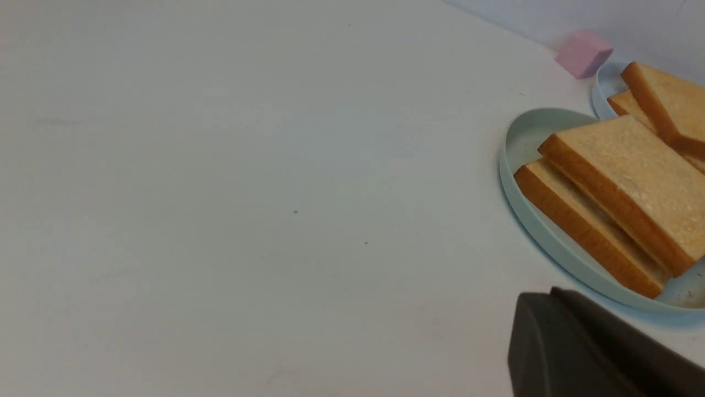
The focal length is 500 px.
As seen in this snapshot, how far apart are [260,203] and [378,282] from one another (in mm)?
76

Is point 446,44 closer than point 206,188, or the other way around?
point 206,188

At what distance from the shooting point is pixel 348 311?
241 millimetres

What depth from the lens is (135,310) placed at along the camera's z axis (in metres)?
0.206

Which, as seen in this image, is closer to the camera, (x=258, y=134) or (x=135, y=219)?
(x=135, y=219)

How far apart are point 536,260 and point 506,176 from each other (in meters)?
0.060

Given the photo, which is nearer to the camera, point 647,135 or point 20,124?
point 20,124

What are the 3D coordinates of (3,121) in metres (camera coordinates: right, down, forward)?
(-0.176, -0.042, 0.249)

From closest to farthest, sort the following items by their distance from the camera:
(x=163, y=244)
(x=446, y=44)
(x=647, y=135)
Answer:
(x=163, y=244)
(x=647, y=135)
(x=446, y=44)

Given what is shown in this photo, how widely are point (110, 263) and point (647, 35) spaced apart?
54.4cm

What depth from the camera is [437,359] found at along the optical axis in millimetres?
239

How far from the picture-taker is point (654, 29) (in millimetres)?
510

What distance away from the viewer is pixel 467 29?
522 mm

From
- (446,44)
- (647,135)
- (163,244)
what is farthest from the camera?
(446,44)

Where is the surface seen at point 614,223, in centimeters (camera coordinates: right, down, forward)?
(16.6, 1.2, 32.1)

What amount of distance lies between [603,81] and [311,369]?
1.439ft

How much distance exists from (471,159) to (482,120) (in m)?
0.058

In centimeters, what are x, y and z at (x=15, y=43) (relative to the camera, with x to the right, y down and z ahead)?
(-19.8, -9.4, 29.0)

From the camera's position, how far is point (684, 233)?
30.0cm

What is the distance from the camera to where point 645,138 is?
1.197ft

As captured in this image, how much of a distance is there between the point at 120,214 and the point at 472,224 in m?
0.203

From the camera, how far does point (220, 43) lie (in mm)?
360

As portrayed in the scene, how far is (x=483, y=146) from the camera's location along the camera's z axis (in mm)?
381
